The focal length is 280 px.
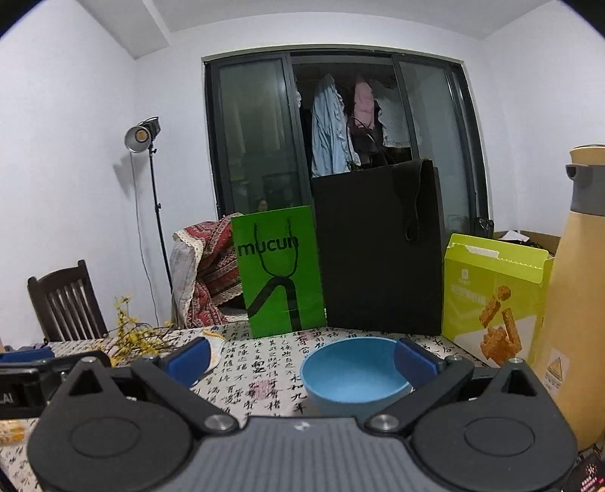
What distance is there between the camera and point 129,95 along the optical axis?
158.5 centimetres

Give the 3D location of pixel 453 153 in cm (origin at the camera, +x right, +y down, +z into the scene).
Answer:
(138.0, -110.6, 215.9)

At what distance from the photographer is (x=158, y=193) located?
1.746 m

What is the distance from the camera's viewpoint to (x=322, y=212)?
58.1 cm

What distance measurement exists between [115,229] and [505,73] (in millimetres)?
3647

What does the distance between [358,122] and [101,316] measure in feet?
8.558

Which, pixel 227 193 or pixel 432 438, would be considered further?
pixel 227 193

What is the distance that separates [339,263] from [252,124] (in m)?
1.826

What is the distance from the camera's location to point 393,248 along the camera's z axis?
51.7cm

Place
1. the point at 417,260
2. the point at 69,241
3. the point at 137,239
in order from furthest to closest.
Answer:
the point at 137,239 > the point at 69,241 > the point at 417,260

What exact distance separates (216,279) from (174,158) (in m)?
1.186

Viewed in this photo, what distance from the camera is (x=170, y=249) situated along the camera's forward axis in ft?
5.851

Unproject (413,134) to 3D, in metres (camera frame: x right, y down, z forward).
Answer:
(0.936, -1.181, 2.063)

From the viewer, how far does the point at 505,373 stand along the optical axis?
0.229 ft

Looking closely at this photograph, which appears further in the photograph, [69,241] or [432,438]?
[69,241]

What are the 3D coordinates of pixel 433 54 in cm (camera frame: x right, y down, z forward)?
(121.7, -205.0, 182.5)

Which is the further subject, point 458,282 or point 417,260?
point 417,260

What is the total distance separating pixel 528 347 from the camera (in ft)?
0.941

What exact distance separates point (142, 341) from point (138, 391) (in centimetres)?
58.5

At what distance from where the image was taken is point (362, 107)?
237.0 centimetres

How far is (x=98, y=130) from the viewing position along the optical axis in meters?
1.245

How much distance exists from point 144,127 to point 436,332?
1881 millimetres

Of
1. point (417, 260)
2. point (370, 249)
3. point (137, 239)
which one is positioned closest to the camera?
point (417, 260)
